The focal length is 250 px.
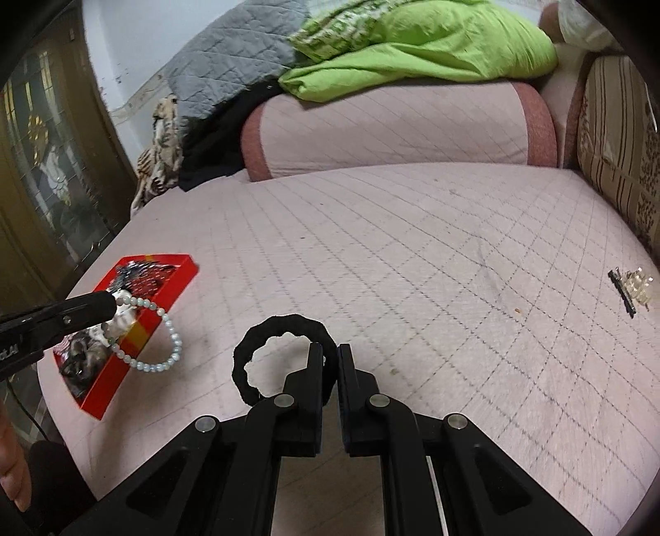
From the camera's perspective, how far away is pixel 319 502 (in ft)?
0.38

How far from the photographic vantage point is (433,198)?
1.068 ft

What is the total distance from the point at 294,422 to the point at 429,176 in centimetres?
43.1

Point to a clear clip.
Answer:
[631, 286]

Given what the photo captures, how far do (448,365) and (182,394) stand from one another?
23.0 cm

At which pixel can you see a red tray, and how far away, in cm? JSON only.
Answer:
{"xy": [136, 329], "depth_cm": 23.8}

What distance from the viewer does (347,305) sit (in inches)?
9.16

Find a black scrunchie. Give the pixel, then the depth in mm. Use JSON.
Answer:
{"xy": [263, 333], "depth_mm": 132}

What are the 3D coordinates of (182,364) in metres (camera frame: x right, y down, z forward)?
(-0.146, 0.082, 0.221)

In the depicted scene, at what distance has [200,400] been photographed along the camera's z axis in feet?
0.61

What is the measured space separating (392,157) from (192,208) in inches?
19.42

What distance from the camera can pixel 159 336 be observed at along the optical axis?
0.26 meters

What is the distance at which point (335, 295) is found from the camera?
0.24m

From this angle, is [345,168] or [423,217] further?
[345,168]

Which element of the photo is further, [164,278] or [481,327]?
[164,278]

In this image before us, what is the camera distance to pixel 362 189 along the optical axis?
39.0 cm

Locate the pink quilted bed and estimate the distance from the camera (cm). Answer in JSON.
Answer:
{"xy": [413, 268], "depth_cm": 24.4}

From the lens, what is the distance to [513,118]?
0.33 meters

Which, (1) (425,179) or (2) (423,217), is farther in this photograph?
(1) (425,179)

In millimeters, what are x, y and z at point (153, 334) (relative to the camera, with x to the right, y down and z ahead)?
(-220, 64, 264)

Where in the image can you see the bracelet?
(165, 350)

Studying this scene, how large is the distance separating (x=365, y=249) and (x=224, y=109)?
0.68 meters
